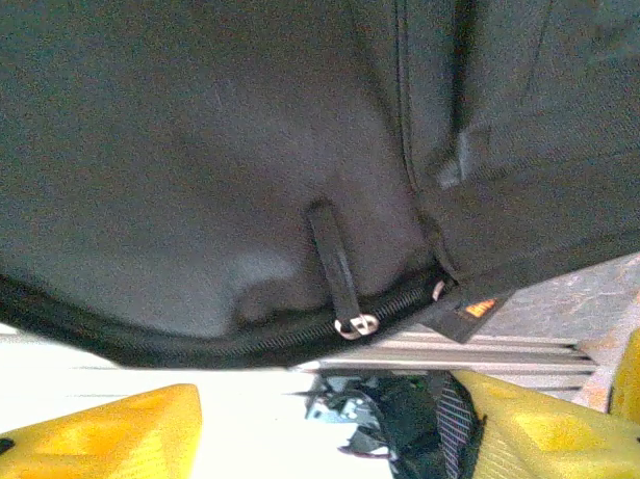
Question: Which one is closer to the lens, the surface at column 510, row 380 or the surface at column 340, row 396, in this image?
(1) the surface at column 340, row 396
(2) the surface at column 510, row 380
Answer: (1) the surface at column 340, row 396

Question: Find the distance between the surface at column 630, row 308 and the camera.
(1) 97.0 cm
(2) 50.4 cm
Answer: (2) 50.4 cm

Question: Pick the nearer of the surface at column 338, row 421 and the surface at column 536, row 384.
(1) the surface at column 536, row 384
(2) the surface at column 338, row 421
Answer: (2) the surface at column 338, row 421

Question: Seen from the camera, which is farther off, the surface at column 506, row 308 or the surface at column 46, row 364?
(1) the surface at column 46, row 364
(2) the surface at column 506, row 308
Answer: (2) the surface at column 506, row 308

